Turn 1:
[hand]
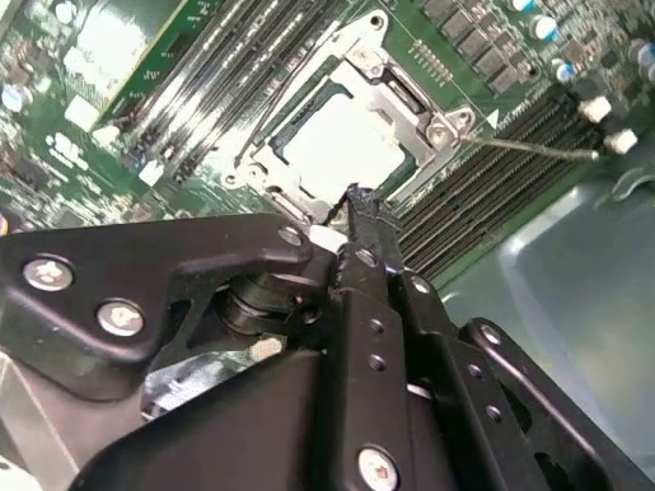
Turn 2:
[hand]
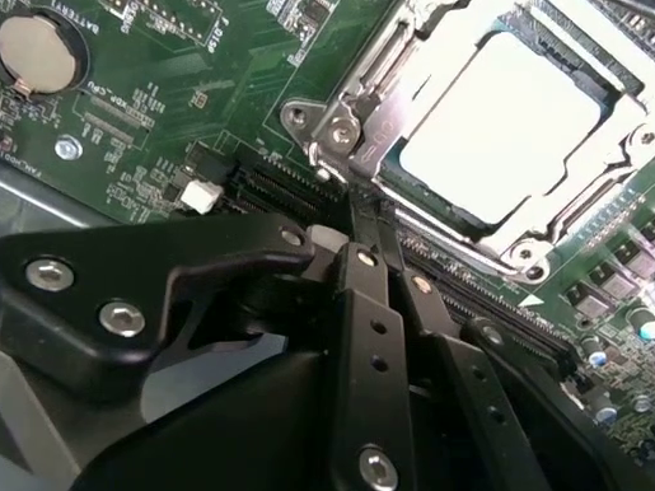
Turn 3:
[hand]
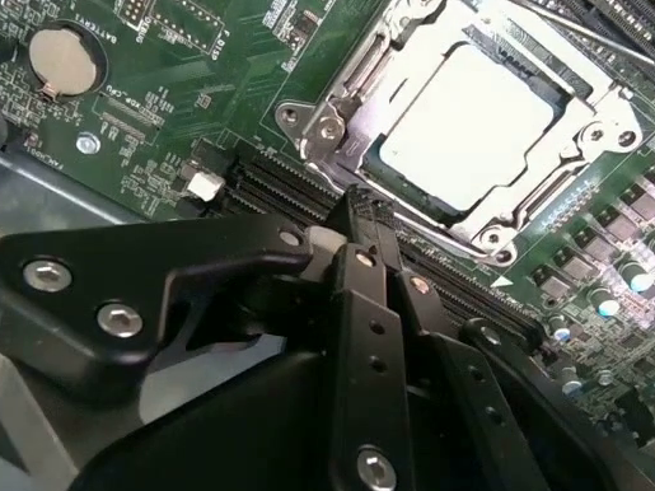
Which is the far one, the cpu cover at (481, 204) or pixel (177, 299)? the cpu cover at (481, 204)
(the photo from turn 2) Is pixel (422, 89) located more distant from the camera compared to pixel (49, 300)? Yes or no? yes
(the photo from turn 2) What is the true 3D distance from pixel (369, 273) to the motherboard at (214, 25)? around 7.6 cm
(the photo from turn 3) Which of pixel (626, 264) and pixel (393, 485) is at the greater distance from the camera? pixel (626, 264)
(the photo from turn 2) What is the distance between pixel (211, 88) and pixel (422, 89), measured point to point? around 5.7 cm
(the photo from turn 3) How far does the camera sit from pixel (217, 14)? around 14.8 cm
